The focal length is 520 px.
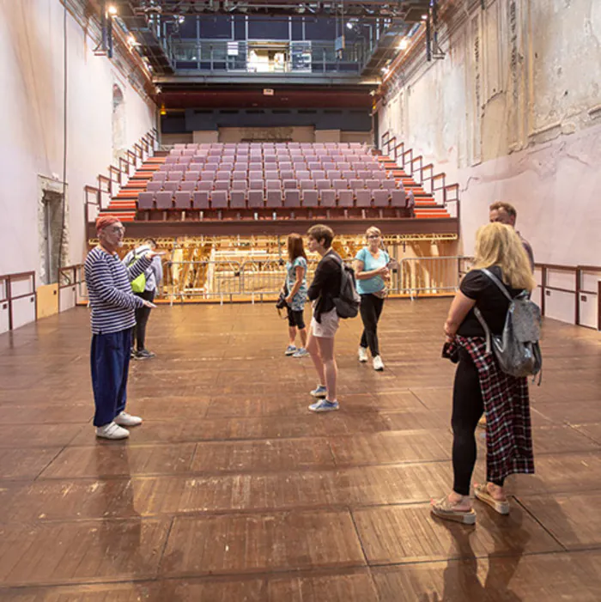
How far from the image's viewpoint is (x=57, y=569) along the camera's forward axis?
2.20 m

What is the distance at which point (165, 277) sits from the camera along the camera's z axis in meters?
13.1

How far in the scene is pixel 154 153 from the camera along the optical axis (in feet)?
69.1

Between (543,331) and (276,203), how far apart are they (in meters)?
8.29

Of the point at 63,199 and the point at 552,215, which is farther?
the point at 63,199

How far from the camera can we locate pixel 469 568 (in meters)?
2.17

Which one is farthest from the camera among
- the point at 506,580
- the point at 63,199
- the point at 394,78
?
the point at 394,78

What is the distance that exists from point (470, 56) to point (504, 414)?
1173 cm

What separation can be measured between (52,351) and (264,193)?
868 centimetres

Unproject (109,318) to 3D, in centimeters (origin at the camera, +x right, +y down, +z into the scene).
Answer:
(-133, 12, 360)

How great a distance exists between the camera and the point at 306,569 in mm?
2172

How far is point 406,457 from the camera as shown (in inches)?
131

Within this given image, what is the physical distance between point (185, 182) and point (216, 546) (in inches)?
539

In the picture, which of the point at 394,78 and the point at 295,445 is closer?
the point at 295,445

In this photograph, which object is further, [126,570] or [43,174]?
[43,174]

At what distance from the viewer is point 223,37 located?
77.2 ft

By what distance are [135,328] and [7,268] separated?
3527 mm

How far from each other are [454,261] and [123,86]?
38.3 feet

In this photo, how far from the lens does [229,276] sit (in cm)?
1246

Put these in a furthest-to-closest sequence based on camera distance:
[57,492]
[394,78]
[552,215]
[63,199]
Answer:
1. [394,78]
2. [63,199]
3. [552,215]
4. [57,492]

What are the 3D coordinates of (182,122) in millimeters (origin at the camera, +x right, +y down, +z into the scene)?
(-5457, -8254, 24000)

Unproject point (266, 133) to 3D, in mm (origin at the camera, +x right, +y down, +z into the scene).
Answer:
(-1587, -7834, 24297)

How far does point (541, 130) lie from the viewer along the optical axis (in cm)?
891
